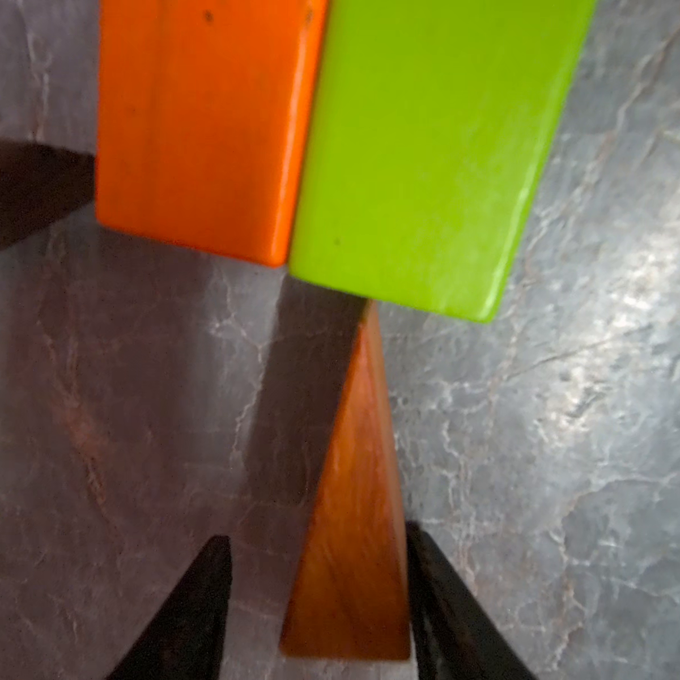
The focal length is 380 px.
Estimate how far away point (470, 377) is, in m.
0.083
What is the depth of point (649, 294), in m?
0.073
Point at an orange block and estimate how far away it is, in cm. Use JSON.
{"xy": [207, 67], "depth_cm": 4.9}
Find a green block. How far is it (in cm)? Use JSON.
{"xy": [445, 81], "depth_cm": 4.5}
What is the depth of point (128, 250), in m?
0.090
